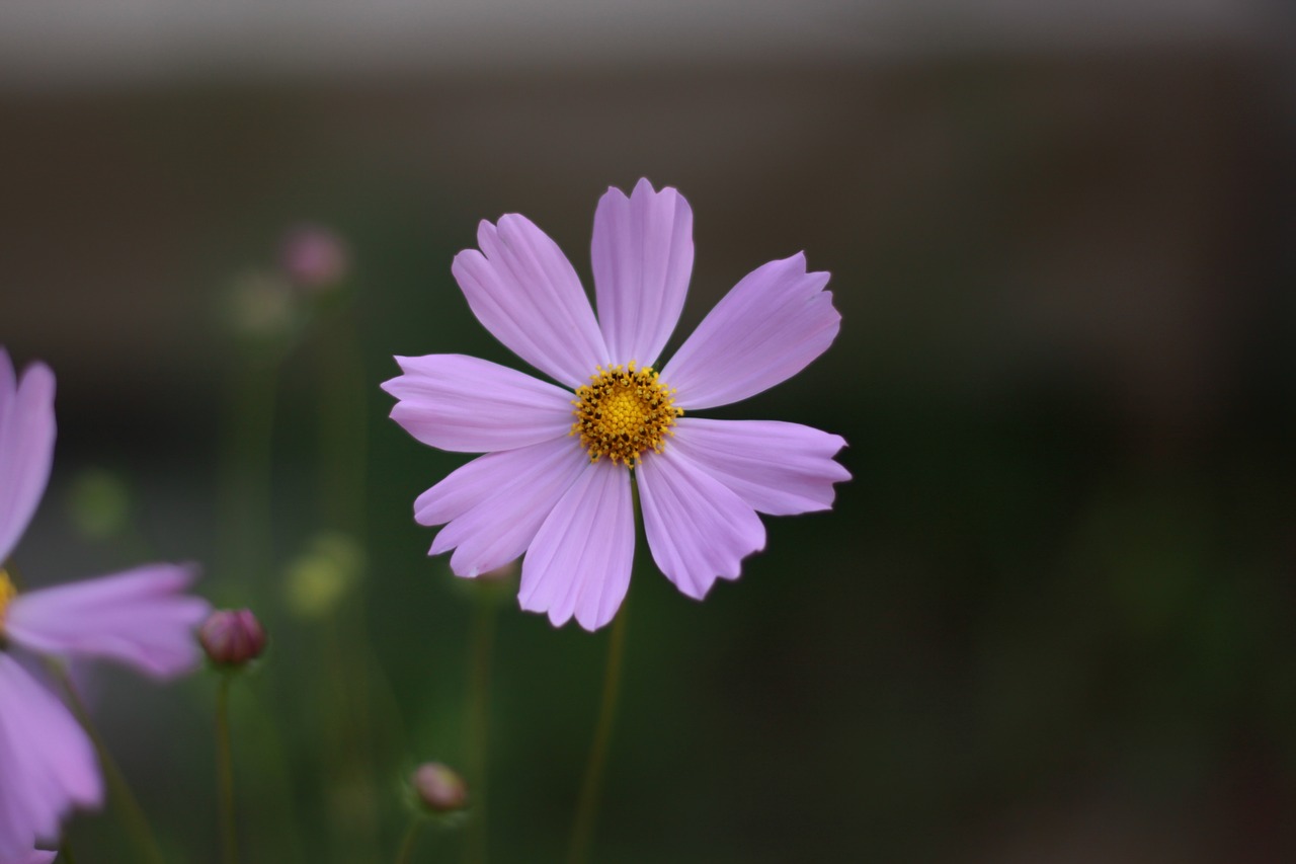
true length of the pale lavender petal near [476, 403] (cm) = 2.6
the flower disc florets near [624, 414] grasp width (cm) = 1.6
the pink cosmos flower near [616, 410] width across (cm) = 6.6
